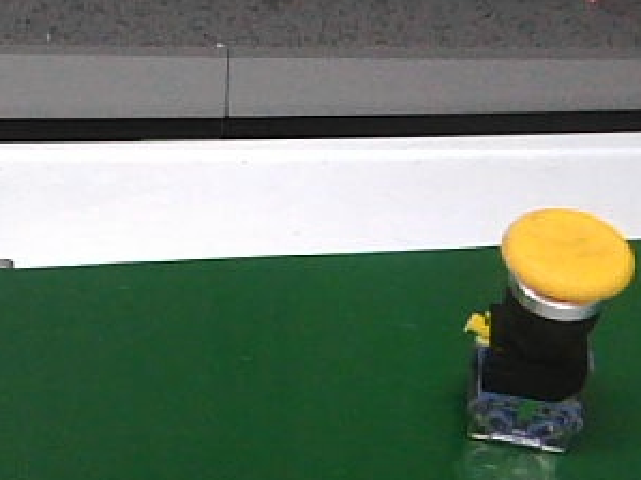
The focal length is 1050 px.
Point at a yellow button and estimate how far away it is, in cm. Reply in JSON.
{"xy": [564, 253], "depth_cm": 30.3}
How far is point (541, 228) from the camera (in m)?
0.31
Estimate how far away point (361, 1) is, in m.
0.53
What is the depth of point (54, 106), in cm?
56.0
